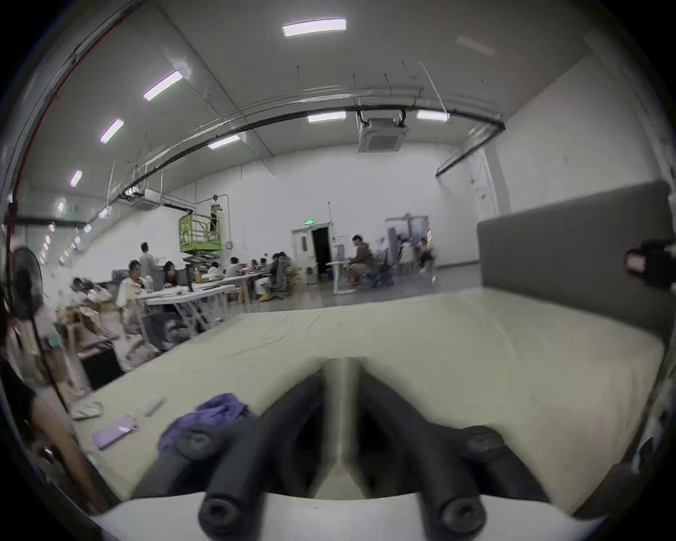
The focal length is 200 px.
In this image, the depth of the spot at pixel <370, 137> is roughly 350.9 cm.
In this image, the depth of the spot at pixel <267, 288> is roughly 470.5 cm.
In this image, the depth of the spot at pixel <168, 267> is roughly 217.2 cm.
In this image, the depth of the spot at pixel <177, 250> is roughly 699.3 cm.
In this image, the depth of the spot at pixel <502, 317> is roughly 68.5 cm.
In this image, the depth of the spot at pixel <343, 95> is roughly 290.1 cm.
